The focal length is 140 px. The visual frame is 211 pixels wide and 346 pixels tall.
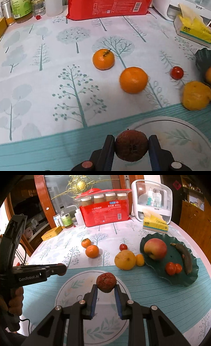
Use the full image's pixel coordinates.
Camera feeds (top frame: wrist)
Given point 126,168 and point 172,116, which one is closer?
point 126,168

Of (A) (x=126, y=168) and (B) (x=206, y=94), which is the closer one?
(A) (x=126, y=168)

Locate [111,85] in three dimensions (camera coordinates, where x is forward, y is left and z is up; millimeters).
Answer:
(235, -11, 0)

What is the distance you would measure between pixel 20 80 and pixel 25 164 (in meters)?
0.156

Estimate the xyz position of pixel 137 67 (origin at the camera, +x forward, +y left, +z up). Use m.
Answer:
(0.217, -0.052, 0.029)

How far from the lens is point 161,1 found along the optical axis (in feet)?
1.367

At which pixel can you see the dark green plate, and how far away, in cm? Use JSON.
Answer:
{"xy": [207, 55], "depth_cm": 30.5}

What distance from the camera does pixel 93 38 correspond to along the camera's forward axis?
32.1cm

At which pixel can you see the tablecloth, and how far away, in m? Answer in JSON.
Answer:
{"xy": [41, 92], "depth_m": 0.220}

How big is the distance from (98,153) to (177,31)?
0.443 metres

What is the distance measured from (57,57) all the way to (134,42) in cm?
18.3

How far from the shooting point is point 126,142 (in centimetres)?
10.5

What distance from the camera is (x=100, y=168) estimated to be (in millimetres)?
73

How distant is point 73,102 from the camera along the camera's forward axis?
210mm

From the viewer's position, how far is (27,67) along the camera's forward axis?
256mm

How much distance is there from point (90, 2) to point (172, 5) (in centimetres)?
28.1

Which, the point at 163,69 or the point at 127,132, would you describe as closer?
the point at 127,132

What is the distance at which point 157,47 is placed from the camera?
31.9 cm

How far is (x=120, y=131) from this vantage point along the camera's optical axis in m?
0.185
